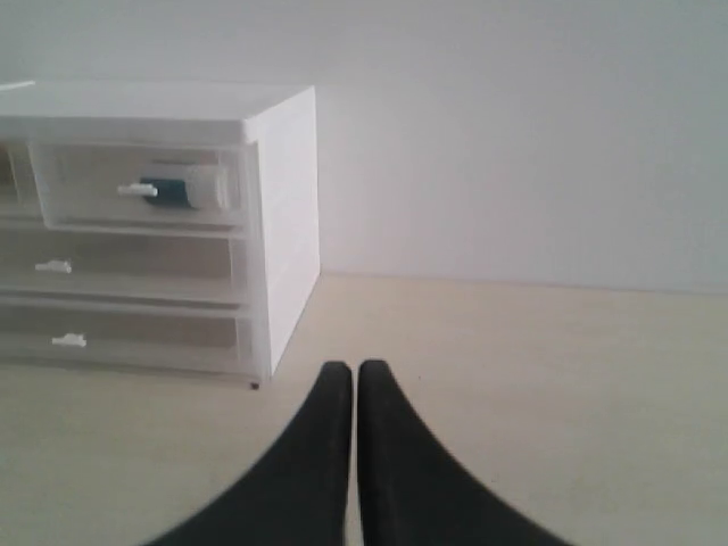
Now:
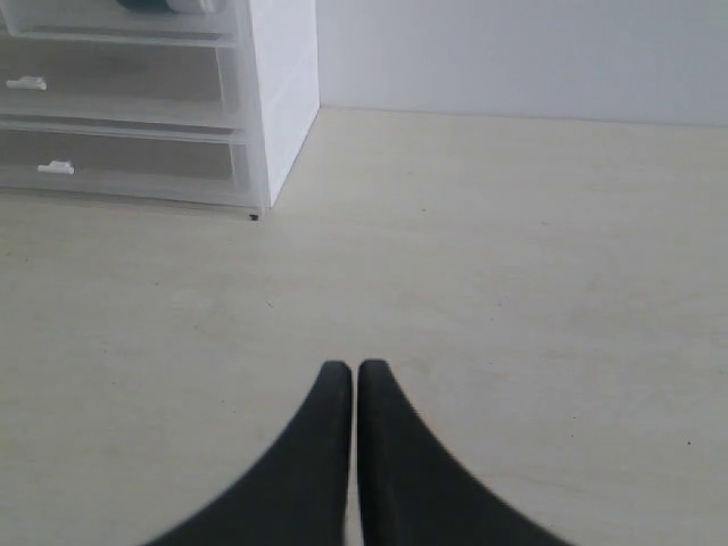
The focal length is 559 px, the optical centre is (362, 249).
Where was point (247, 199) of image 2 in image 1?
[249, 368]
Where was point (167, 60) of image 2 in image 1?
[184, 247]
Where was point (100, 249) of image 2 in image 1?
[103, 423]
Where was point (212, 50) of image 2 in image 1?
[225, 240]
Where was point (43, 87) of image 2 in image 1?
[69, 270]
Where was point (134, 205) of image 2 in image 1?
[140, 375]
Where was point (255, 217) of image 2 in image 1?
[256, 386]
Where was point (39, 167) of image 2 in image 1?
[53, 340]
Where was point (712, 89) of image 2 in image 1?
[683, 258]
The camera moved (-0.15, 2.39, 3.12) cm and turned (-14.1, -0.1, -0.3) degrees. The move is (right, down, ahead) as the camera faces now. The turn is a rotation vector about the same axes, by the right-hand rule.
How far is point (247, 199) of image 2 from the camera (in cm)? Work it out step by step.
Same point in image 1: (249, 368)
Lens distortion: small
Without the rotation = (249, 368) rotated by (14.1, 0.1, 0.3) degrees = (252, 228)
Parallax in y = 228 - 199 = 29 px
Pixels from centre = 228 - 249 = -21 px
Depth = (focal length * move down - pixels from centre * move ahead) / parallax = (559 * 2.39 - (-21) * 3.12) / 29 = (1336.01 - (-65.52)) / 29 = 1401.53 / 29 = 48.3 cm
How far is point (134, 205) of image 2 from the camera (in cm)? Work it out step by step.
Same point in image 1: (140, 375)
Lens distortion: small
Without the rotation = (140, 375) rotated by (14.1, 0.1, 0.3) degrees = (146, 234)
Parallax in y = 234 - 205 = 29 px
Pixels from centre = 234 - 249 = -15 px
Depth = (focal length * move down - pixels from centre * move ahead) / parallax = (559 * 2.39 - (-15) * 3.12) / 29 = (1336.01 - (-46.8)) / 29 = 1382.81 / 29 = 47.7 cm
